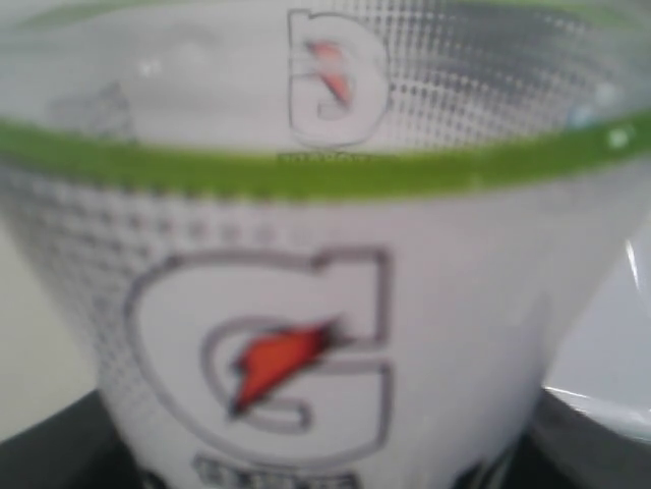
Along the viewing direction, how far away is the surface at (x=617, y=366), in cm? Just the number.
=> 21.3
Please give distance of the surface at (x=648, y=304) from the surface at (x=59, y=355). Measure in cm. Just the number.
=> 27.0
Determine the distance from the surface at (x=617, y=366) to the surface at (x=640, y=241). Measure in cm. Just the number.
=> 8.5
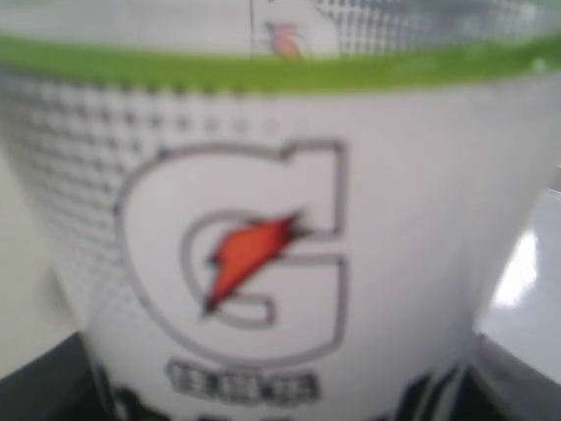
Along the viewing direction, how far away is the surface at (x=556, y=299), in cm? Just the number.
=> 22.4
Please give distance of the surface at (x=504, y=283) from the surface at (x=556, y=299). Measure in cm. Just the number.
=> 2.2
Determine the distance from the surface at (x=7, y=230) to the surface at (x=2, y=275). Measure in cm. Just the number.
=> 3.4
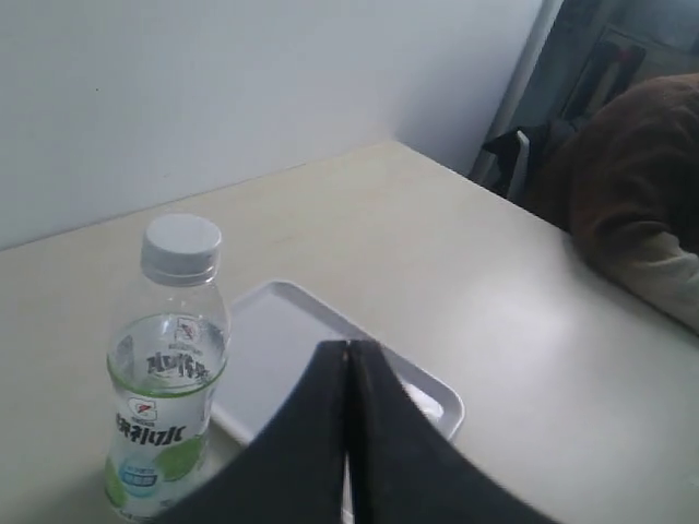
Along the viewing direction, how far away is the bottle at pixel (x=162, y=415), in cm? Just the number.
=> 31.8
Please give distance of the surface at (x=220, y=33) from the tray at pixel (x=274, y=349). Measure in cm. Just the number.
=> 36.8
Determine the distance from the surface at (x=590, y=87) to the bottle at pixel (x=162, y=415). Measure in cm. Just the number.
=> 209.2
